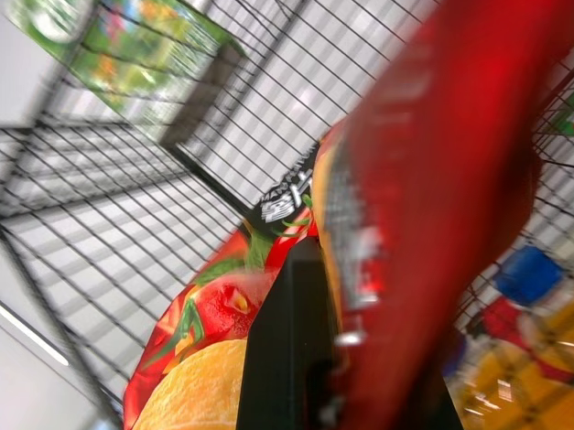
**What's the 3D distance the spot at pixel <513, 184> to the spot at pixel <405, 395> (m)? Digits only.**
0.051

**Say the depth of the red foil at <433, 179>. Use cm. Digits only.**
7.9

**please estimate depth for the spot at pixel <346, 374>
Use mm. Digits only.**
66

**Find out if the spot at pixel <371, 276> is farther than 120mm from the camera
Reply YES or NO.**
NO

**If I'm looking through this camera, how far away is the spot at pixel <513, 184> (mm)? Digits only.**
80

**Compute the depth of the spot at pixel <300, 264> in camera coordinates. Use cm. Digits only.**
8.3

